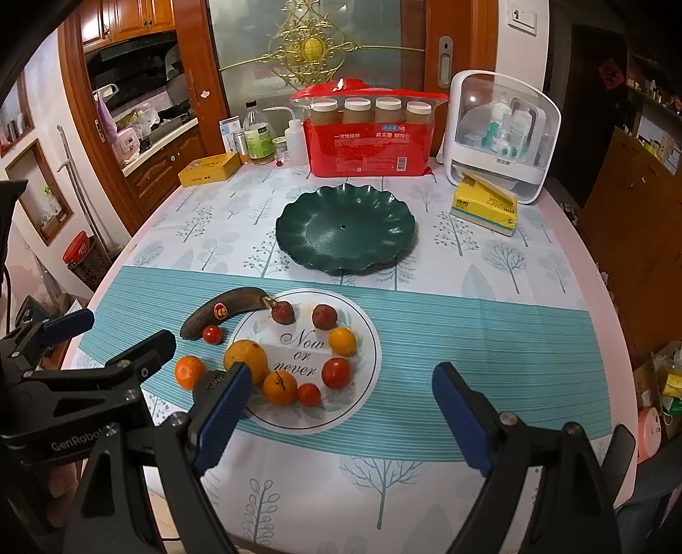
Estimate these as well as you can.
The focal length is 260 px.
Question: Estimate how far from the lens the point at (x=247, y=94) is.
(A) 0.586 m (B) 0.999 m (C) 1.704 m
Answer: A

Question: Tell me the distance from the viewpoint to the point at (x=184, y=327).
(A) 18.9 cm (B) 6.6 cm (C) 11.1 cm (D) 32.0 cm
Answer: D

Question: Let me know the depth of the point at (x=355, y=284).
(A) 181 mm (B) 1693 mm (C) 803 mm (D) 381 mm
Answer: D

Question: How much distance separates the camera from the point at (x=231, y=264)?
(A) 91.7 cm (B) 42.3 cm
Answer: B

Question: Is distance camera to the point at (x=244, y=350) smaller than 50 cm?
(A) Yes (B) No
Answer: A

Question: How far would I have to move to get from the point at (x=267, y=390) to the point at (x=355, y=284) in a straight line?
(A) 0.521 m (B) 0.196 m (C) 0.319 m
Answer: B

